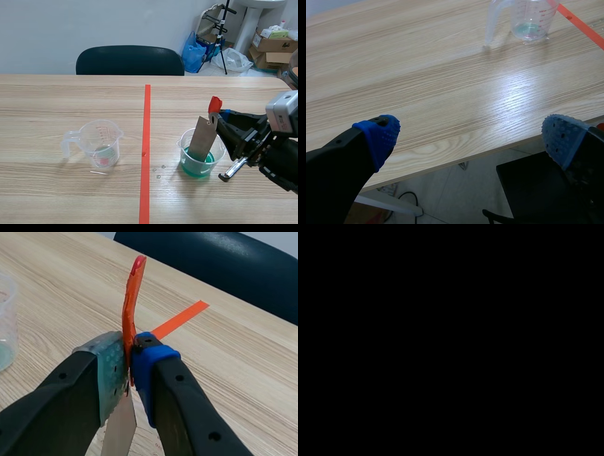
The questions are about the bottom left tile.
hey which is further back, the wooden table near (287, 384) or the dark chair near (220, 257) the dark chair
hey which is further back, point (259, 300) or point (73, 429) point (259, 300)
hey which is further back, point (56, 324) or point (141, 378) point (56, 324)
